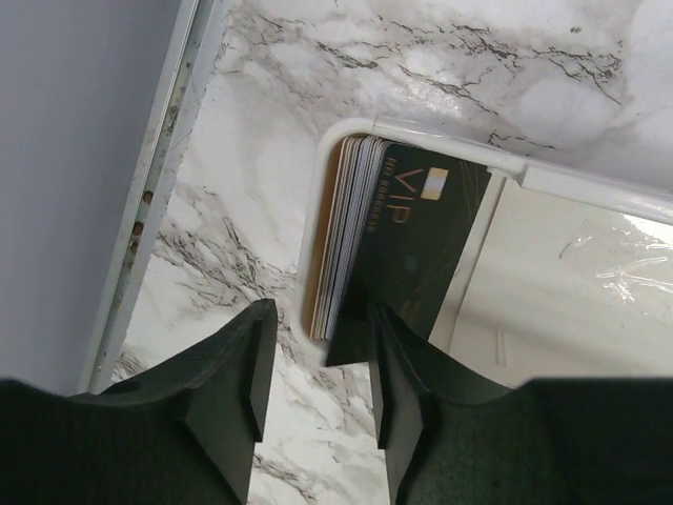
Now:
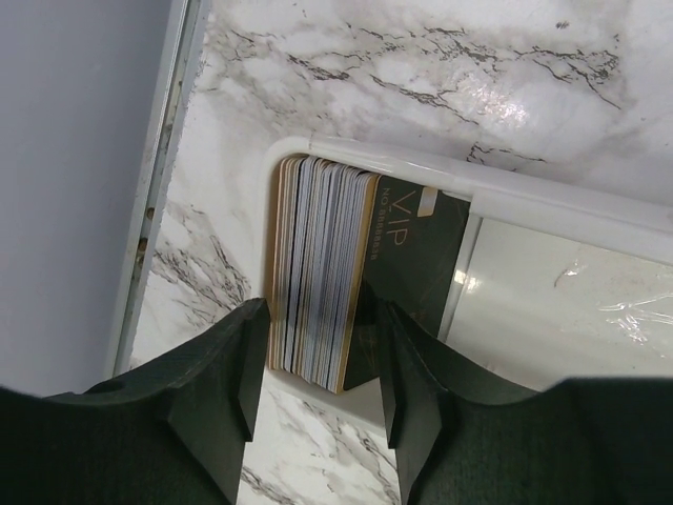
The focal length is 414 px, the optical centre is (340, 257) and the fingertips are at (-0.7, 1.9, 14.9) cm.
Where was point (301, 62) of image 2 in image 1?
[330, 50]
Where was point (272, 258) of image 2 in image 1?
[325, 230]
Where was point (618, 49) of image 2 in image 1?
[621, 54]
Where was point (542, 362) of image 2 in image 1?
[544, 326]
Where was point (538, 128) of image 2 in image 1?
[550, 119]
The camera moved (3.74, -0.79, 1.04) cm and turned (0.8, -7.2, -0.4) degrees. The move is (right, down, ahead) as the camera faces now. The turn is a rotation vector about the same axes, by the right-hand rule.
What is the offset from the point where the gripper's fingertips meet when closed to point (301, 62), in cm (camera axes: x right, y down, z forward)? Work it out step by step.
In image 1: (330, 50)
Lens distortion: small
Without the rotation = (330, 50) rotated by (-0.8, 7.2, 0.4) degrees = (383, 56)
Shift in x = 383 - 301 = 82 px
Pixels from centre = 383 - 340 = 43 px
Depth = (focal length * move right - pixels from centre * move ahead) / shift = (414 * 3.74 - 43 * 1.04) / 82 = (1548.36 - 44.72) / 82 = 1503.64 / 82 = 18.3 cm
Right of the camera = (x - centre x) * depth / focal length = (301 - 340) * 18.3 / 414 = -1.7 cm
Down from the camera = (y - centre y) * depth / focal length = (62 - 257) * 18.3 / 414 = -8.6 cm
Offset = (right, down, depth) - fingertips = (-1.7, -8.6, 18.3) - (-0.7, 1.9, 14.9) = (-1.0, -10.5, 3.4) cm
Would the fingertips close on that exact spot? no
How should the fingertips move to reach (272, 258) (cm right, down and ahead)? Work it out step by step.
In image 1: (325, 230)
Lens distortion: small
Without the rotation = (325, 230) rotated by (-0.8, 7.2, 0.4) degrees = (377, 236)
Shift in x = 377 - 272 = 105 px
Pixels from centre = 377 - 340 = 37 px
Depth = (focal length * move right - pixels from centre * move ahead) / shift = (414 * 3.74 - 37 * 1.04) / 105 = (1548.36 - 38.48) / 105 = 1509.88 / 105 = 14.4 cm
Right of the camera = (x - centre x) * depth / focal length = (272 - 340) * 14.4 / 414 = -2.4 cm
Down from the camera = (y - centre y) * depth / focal length = (258 - 257) * 14.4 / 414 = 0.0 cm
Offset = (right, down, depth) - fingertips = (-2.4, 0.0, 14.4) - (-0.7, 1.9, 14.9) = (-1.7, -1.9, -0.5) cm
Would the fingertips close on that exact spot? maybe
